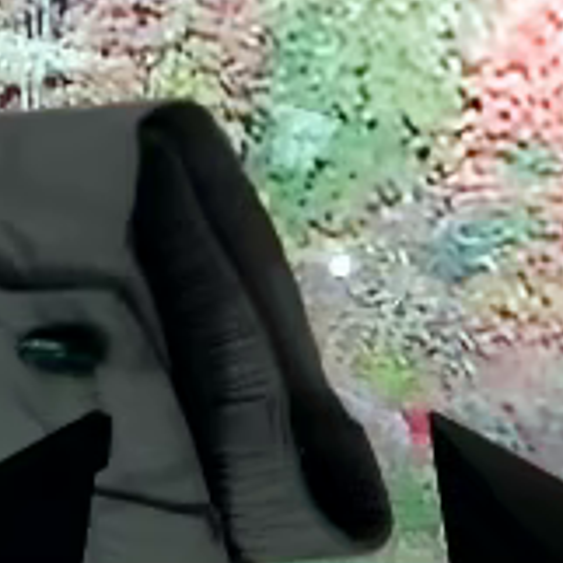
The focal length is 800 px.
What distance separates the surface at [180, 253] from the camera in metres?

0.166 m

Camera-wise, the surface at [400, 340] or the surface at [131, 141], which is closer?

the surface at [131, 141]

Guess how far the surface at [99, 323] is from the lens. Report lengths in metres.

0.168 m

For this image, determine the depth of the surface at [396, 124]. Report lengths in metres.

0.157 m

